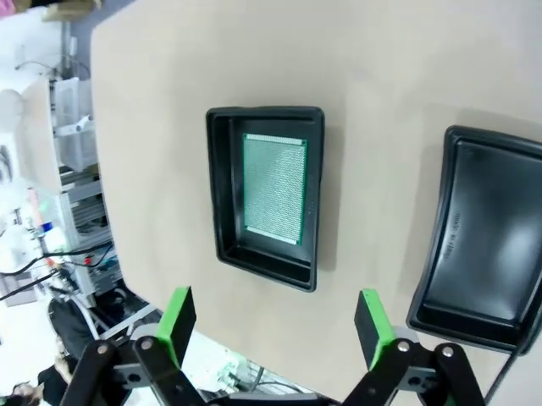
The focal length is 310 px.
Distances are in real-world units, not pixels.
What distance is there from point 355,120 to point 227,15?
194 mm

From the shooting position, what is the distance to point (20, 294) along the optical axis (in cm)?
195.2

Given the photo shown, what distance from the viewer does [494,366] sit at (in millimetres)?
239

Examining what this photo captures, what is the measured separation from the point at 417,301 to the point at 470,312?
6.9cm

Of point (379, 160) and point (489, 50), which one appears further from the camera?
point (379, 160)

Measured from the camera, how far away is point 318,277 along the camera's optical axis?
34.2 centimetres

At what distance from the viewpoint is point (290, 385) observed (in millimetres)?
658

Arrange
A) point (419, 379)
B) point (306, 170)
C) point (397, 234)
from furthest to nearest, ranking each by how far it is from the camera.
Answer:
1. point (306, 170)
2. point (397, 234)
3. point (419, 379)

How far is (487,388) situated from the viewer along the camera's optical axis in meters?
0.25

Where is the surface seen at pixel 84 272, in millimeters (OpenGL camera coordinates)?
(-1033, -343, -1443)

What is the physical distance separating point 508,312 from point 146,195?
1.764 feet

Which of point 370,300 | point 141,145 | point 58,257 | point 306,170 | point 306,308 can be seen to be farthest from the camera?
point 58,257

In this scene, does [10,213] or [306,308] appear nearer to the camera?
[306,308]

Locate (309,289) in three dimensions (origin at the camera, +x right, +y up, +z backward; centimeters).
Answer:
(4.2, -8.4, -31.3)

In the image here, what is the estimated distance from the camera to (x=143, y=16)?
1.212 feet

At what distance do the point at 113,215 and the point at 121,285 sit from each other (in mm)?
2034

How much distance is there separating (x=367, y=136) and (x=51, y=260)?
1882 mm

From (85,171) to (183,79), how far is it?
64.79 inches

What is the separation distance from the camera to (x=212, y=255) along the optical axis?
43.5 centimetres

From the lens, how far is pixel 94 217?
6.221 ft

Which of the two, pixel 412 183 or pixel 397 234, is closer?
pixel 412 183

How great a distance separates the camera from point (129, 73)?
424mm

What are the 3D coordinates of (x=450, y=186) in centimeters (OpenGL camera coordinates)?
(14.7, 2.0, -21.6)
